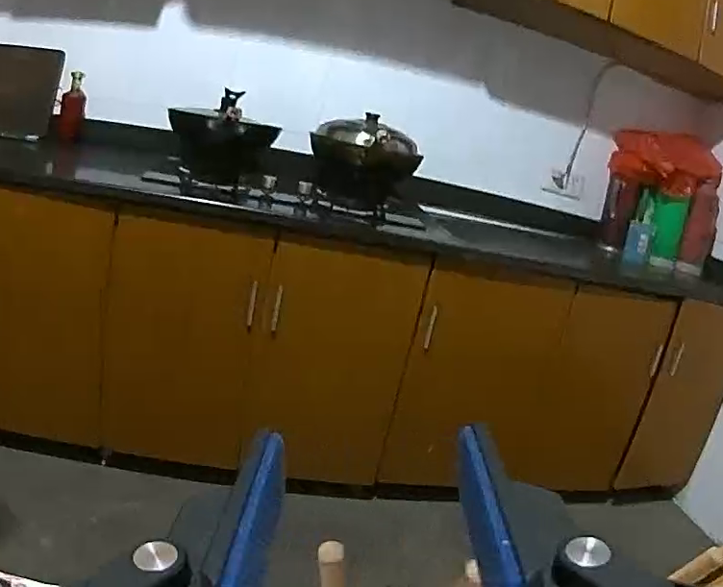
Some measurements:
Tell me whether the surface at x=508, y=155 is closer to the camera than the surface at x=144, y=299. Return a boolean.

false

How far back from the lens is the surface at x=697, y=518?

1.77 m

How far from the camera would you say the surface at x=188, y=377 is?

1.43 m

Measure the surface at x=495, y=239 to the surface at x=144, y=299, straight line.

0.97 m

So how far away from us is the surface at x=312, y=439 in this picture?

1.54 m

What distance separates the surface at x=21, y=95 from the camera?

1.60 m

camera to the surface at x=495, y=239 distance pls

1.66 m

